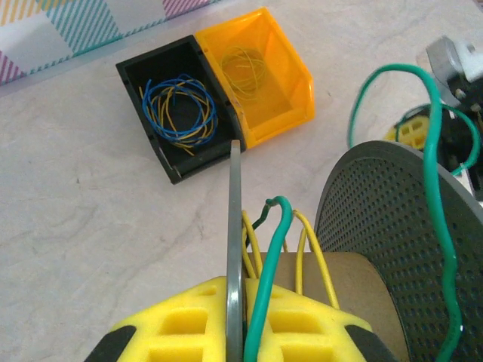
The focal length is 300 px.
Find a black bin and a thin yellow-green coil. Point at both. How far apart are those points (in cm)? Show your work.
Black bin: pixel (147, 75), depth ≈ 44.2 cm
Thin yellow-green coil: pixel (249, 72), depth ≈ 49.7 cm
Difference in the image plane ≈ 15.7 cm
Depth difference = 49.7 - 44.2 = 5.5 cm
Straight-line distance = √(difference in the image plane² + depth difference²) = √(15.7² + 5.5²) = 16.6 cm
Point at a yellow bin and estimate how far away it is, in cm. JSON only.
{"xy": [294, 83], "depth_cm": 45.8}
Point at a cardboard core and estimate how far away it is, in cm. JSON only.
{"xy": [339, 279], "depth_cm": 12.8}
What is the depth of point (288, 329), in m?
0.07
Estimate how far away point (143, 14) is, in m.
0.51
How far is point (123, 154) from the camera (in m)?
0.46
